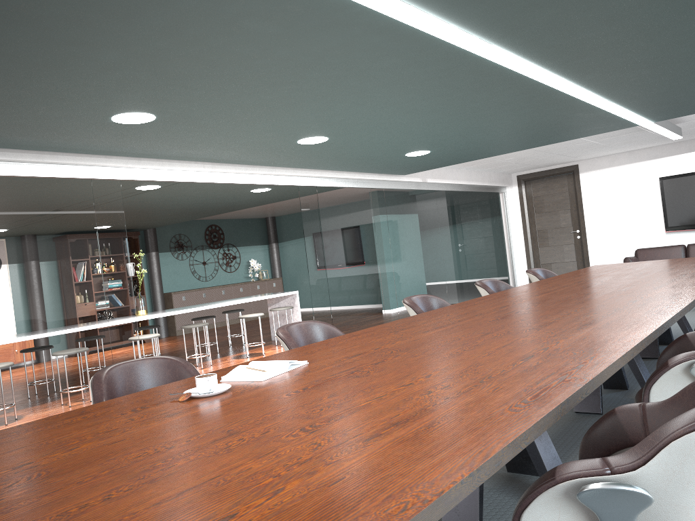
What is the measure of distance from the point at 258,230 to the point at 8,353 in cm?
991

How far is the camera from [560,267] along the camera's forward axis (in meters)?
10.0

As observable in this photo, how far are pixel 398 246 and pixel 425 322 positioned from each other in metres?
4.60

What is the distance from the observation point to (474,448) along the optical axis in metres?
1.08

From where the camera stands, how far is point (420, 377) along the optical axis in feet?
5.68

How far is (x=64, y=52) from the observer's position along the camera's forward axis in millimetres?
2433

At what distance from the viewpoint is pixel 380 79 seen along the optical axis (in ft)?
10.9

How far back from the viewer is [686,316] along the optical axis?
6.64 meters

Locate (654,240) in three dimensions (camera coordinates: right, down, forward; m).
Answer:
(4.63, -0.30, 9.08)

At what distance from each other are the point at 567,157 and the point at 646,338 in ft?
25.3

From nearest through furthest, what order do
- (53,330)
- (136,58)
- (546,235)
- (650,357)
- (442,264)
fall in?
1. (136,58)
2. (53,330)
3. (650,357)
4. (442,264)
5. (546,235)

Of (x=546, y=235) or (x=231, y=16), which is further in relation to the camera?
(x=546, y=235)

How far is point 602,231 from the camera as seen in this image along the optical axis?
9530 millimetres

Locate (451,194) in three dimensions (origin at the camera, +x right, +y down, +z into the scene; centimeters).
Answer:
(152, -97, 881)

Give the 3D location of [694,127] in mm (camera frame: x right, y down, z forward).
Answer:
(4324, -1661, 7496)

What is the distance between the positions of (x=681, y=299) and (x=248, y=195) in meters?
5.89

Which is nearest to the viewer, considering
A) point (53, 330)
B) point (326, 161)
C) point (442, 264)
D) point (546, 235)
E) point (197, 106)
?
point (197, 106)

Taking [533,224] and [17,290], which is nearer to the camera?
[17,290]

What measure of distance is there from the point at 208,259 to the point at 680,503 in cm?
1199

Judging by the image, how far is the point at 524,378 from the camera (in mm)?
1566

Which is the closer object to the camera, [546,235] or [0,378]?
[0,378]

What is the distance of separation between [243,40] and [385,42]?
2.15 ft

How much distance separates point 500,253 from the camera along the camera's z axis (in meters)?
9.95
